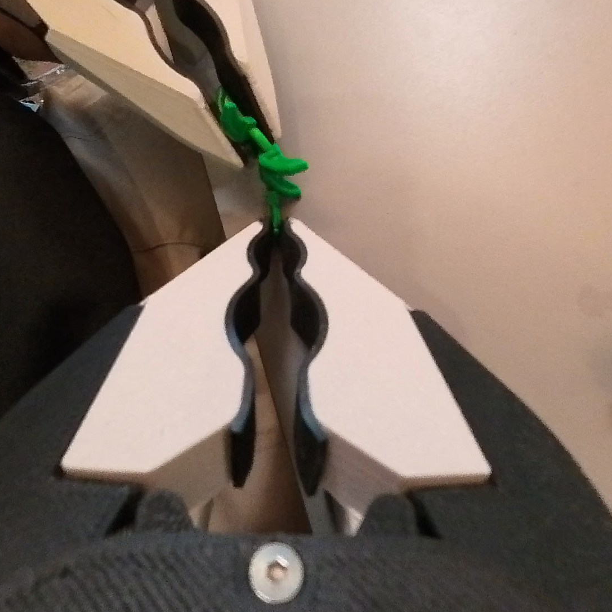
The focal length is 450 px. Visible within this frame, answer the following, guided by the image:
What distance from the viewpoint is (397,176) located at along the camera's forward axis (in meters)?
0.147

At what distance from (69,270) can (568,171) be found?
0.550 feet

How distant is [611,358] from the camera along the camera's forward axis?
4.87 inches

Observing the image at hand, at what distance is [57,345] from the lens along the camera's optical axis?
15.3 cm

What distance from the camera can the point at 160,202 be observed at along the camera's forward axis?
0.722ft

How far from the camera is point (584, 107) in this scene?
0.438ft

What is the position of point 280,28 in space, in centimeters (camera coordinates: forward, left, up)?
(16.8, 1.1, 11.3)

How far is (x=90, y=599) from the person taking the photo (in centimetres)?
5.0

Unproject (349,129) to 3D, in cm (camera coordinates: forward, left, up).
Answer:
(15.4, -1.5, 6.4)

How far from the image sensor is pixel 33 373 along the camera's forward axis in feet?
0.485

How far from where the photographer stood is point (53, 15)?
0.109 meters

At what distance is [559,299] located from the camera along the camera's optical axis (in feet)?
0.423

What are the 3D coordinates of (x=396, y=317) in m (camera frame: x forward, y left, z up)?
(0.094, -0.018, -0.001)
